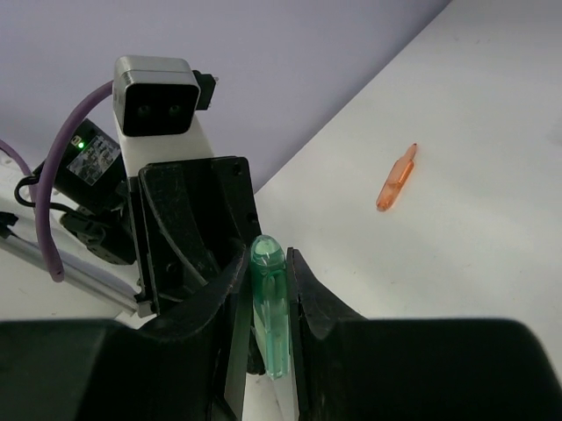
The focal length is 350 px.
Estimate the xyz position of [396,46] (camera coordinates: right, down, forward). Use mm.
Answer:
(239, -352, 726)

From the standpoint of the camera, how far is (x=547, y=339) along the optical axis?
0.875 feet

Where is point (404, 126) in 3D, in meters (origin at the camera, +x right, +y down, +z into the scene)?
(0.192, -0.137, 0.548)

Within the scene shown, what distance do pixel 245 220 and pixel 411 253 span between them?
25.6 cm

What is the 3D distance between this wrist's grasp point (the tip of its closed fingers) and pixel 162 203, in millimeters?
74

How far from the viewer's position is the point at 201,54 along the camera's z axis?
25.15 inches

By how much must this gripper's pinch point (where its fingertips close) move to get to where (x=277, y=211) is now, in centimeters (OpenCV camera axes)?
(-0.6, -2.1, 50.1)

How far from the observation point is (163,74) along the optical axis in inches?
7.28

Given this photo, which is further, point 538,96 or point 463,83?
point 463,83

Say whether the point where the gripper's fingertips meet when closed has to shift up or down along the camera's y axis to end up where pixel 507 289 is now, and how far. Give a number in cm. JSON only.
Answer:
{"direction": "down", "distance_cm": 5.0}

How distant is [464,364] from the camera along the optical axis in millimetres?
31

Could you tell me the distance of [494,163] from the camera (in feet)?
1.30

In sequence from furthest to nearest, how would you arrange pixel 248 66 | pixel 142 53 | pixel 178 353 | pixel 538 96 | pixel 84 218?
pixel 248 66
pixel 142 53
pixel 538 96
pixel 84 218
pixel 178 353

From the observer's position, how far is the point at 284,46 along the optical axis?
2.206 ft

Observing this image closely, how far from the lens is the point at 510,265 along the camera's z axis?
318mm

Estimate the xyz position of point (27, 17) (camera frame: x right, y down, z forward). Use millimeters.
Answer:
(-401, -307, 540)

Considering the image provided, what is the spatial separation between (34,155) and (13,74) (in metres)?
0.14

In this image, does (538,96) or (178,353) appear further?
(538,96)

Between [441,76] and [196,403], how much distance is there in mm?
635

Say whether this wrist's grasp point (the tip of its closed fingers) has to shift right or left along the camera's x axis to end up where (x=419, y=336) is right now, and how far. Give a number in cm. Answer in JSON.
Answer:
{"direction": "right", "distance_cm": 1.8}

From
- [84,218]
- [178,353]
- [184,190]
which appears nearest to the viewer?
[178,353]

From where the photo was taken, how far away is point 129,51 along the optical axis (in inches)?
23.79

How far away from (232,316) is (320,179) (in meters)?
0.55

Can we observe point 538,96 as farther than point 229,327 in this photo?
Yes

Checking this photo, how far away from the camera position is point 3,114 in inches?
23.31

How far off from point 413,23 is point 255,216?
69.6 centimetres

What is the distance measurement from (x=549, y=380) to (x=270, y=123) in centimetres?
73.5
